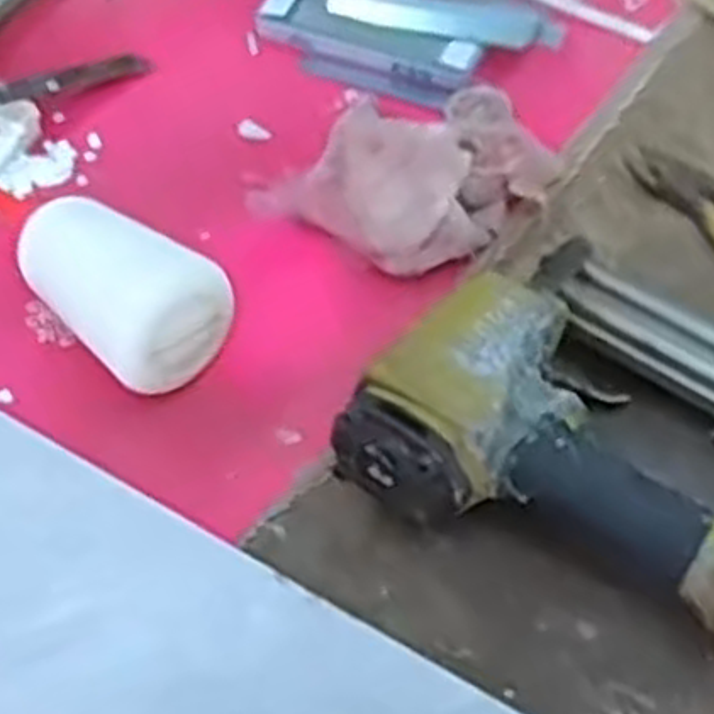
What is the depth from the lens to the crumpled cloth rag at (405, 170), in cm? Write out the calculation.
Edges: (249, 202), (559, 160)
Actual size across the line of sight ≈ 15.3 cm
Size in the image = sqrt((559 - 249)^2 + (202 - 160)^2) = 313 px
Focal length ≈ 1210 px
Depth = focal length * actual size / size in the image = 1210 * 15.3 / 313 = 59.1 cm
